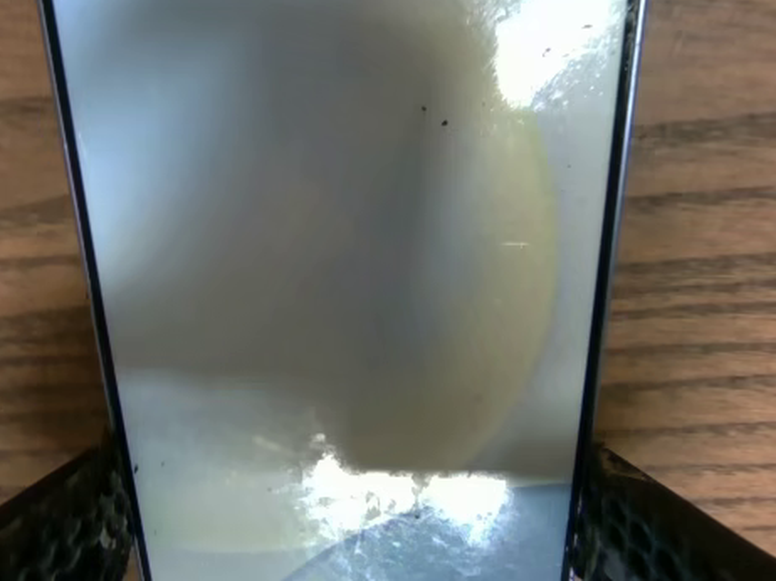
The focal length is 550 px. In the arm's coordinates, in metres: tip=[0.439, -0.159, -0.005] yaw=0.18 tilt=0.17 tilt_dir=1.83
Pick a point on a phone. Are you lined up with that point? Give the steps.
Phone: pixel (346, 135)
Spot straight below the gripper: (355, 472)
Offset right in the image: about -0.001 m
Offset up in the image: about 0.057 m
Image right, in the arm's axes = (cos(yaw), sin(yaw)) = (cos(0.18), sin(0.18)) = (0.984, 0.179)
Image up, in the arm's axes = (-sin(yaw), cos(yaw)) = (-0.179, 0.984)
Move = offset right * image right + offset up * image up = -0.001 * (0.984, 0.179) + 0.057 * (-0.179, 0.984) = (-0.011, 0.056) m
New position = tip + move = (0.439, -0.159) + (-0.011, 0.056) = (0.428, -0.103) m
Distance to move = sqrt((-0.011)^2 + 0.056^2) = 0.057 m
Lined up (within 0.02 m)? 0.057 >= 0.02, so no
